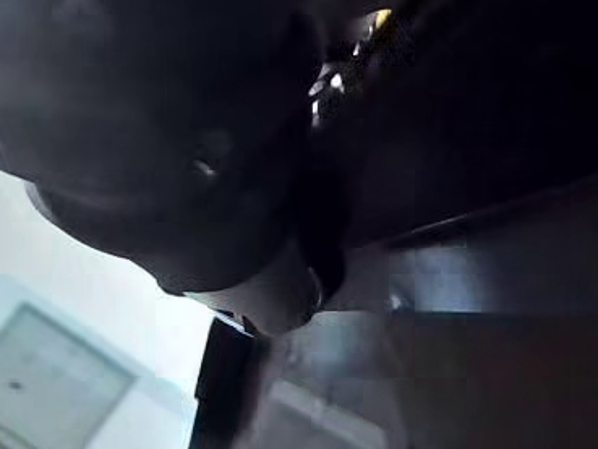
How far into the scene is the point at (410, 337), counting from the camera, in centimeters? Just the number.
9.1
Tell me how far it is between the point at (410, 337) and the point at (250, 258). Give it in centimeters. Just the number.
3.5
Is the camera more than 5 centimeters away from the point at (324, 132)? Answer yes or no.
yes
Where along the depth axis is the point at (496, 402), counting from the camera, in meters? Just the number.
0.060
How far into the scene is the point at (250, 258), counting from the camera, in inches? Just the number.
3.2
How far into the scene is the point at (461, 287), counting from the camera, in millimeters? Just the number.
75
